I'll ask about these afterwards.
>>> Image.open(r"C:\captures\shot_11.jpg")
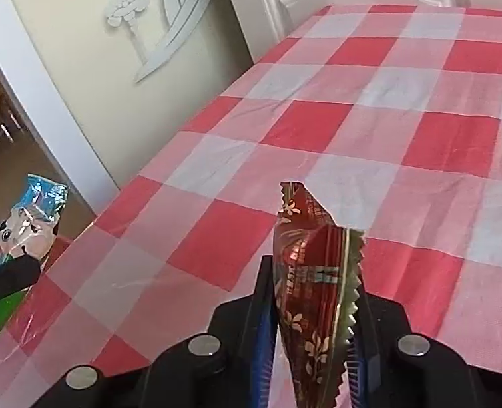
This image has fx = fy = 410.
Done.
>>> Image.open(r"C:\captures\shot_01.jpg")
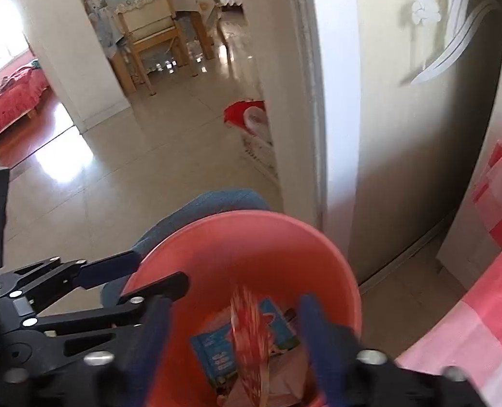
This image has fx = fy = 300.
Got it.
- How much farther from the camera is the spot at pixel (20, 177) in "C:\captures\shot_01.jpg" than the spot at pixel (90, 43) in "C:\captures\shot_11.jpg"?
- 121.2 centimeters
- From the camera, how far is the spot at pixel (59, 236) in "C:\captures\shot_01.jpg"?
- 115.5 centimeters
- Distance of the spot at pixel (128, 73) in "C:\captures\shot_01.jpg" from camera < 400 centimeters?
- yes
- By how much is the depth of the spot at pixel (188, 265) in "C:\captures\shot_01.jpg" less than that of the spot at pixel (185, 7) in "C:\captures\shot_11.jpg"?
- 27.3 centimeters
